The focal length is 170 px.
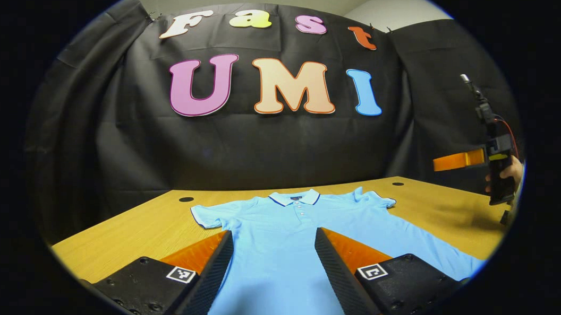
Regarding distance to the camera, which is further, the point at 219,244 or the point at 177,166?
the point at 177,166

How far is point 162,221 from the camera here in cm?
30.0

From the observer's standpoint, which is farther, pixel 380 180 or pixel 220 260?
pixel 380 180

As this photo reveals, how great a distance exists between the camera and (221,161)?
2.106ft

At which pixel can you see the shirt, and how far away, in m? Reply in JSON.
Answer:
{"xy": [299, 232], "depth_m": 0.286}

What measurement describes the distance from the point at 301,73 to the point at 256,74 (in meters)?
0.196

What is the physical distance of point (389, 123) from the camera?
2.363ft

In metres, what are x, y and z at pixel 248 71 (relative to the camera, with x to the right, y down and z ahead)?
(-0.130, -0.416, 0.631)

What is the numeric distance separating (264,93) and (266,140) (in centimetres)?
21.9

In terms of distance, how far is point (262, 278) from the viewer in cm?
15.4

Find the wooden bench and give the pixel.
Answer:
(135, 232)

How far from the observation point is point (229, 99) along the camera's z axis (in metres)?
0.625

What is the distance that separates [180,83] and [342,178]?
0.856 m

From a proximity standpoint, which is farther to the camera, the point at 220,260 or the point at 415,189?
the point at 415,189

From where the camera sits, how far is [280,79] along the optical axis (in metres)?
0.649

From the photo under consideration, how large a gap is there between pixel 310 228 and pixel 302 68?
0.709 m

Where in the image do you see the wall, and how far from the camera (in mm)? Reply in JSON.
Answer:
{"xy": [251, 147], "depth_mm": 652}

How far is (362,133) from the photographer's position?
702 millimetres

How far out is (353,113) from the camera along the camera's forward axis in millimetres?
694

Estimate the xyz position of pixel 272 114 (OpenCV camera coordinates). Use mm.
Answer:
(-32, -195, 654)
